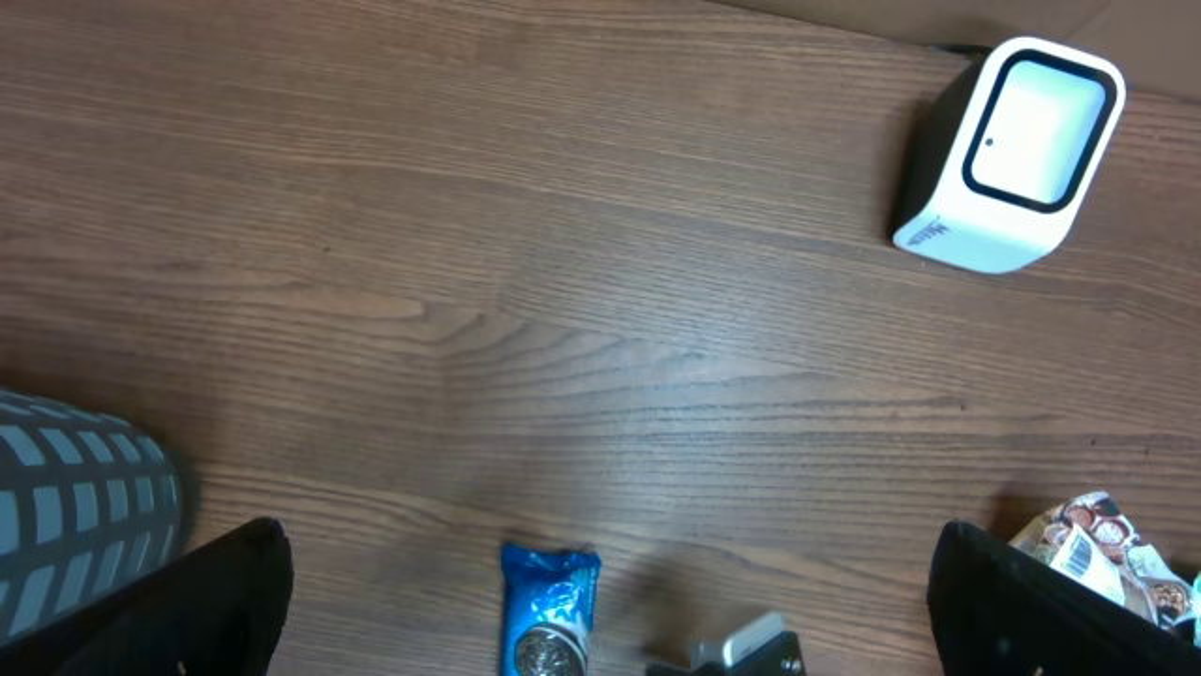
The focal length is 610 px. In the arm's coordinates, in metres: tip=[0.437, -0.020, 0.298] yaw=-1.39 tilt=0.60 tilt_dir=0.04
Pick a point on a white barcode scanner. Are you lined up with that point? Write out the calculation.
White barcode scanner: pixel (1019, 124)
Going straight down, the gripper lands at: (555, 456)
Error right in the picture ≈ 0.272 m
Error up in the picture ≈ 0.199 m
Picture right, in the arm's axes = (cos(yaw), sin(yaw)) = (cos(-1.39), sin(-1.39)) = (0.180, -0.984)
Picture up, in the arm's axes = (-sin(yaw), cos(yaw)) = (0.984, 0.180)
Move = error right · picture right + error up · picture up = 0.272 · (0.180, -0.984) + 0.199 · (0.984, 0.180) = (0.245, -0.232) m
New position = tip + move = (0.437, -0.020) + (0.245, -0.232) = (0.682, -0.252) m
Distance to move = √(0.245² + (-0.232)²) = 0.337 m
Lined up (within 0.02 m)? 0.337 ≥ 0.02, so no
